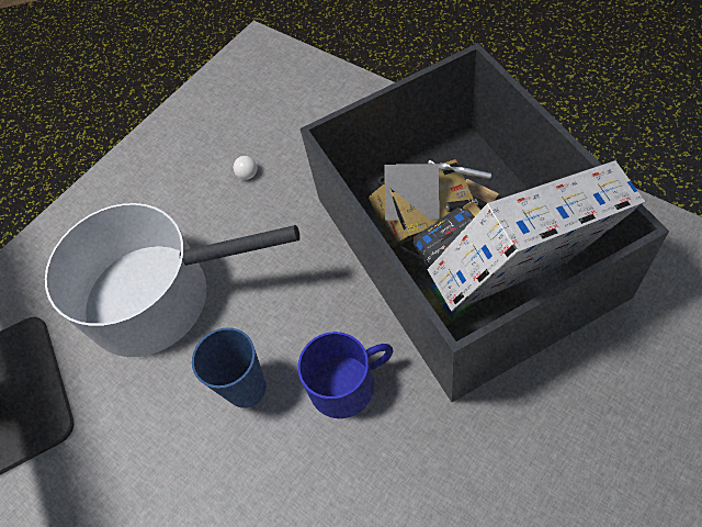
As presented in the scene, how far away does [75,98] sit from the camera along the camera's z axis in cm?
257.4

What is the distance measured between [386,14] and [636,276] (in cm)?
205.3

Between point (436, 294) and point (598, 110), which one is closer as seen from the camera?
point (436, 294)

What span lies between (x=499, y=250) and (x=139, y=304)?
1.924ft

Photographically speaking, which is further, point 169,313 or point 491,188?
point 491,188

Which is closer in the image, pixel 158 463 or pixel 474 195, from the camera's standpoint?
pixel 158 463

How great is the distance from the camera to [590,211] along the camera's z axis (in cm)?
70.7

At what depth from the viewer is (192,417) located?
0.897 m

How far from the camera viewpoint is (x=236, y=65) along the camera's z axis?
4.121ft

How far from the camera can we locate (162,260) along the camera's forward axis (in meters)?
1.034

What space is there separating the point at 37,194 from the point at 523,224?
212.9cm

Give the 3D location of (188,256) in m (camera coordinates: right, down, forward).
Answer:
(-0.226, -0.010, 0.897)

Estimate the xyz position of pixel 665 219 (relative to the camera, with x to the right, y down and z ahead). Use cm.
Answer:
(47.1, -6.7, 96.8)

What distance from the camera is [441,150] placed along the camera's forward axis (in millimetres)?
1083

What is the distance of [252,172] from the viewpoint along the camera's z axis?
108.4 centimetres

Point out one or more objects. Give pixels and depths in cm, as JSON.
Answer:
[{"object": "cup", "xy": [228, 365], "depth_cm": 89.5}, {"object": "pot", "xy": [133, 273], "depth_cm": 102.8}, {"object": "box", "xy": [532, 233], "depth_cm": 66.5}, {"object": "mug", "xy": [339, 372], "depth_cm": 90.1}]

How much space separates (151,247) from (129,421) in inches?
11.27

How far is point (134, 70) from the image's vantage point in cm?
261.6
